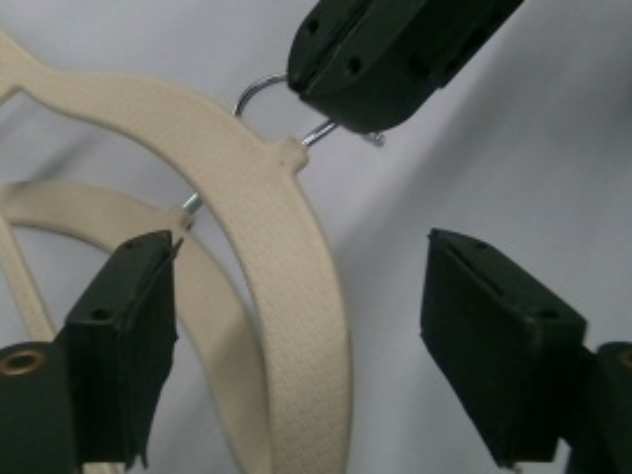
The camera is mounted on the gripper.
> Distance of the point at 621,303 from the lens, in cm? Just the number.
15.9
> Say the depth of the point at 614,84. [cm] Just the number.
20.2
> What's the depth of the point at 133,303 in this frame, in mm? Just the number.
71
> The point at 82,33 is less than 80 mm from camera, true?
Nope.
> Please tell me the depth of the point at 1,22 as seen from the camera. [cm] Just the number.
19.3
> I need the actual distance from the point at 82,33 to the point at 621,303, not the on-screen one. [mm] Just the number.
212
